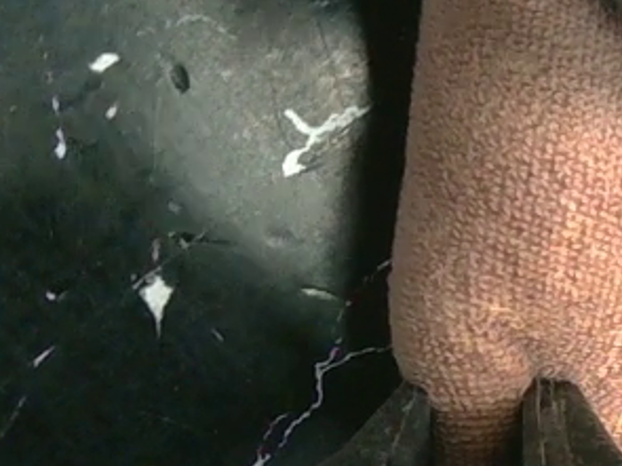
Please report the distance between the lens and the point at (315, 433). The depth is 15.6 cm.
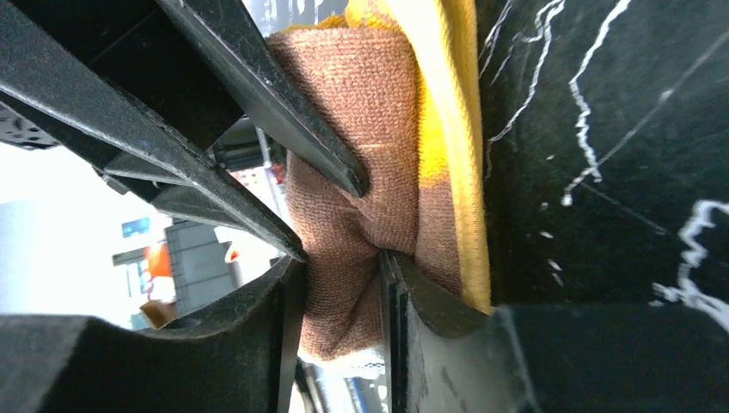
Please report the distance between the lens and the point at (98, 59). The depth is 11.8 cm.
